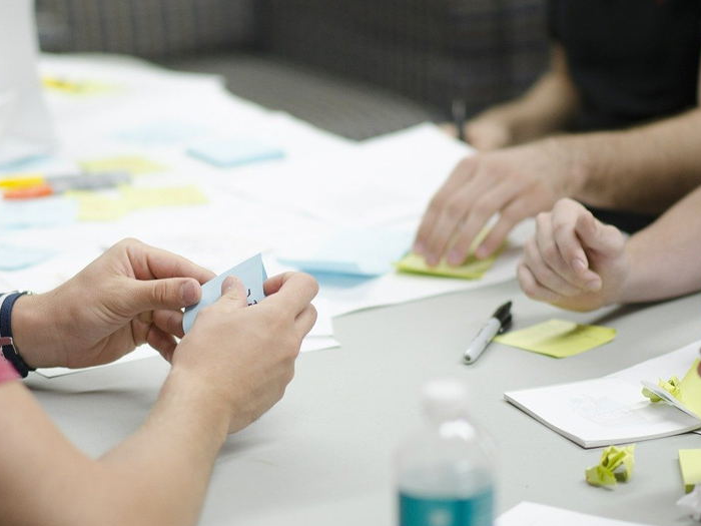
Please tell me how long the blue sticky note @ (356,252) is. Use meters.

0.114 m

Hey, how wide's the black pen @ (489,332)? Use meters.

0.011 m

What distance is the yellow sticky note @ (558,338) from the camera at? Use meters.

1.174 m

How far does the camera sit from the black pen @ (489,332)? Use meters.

1.170 m

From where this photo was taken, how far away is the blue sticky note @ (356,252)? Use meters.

1.337 m

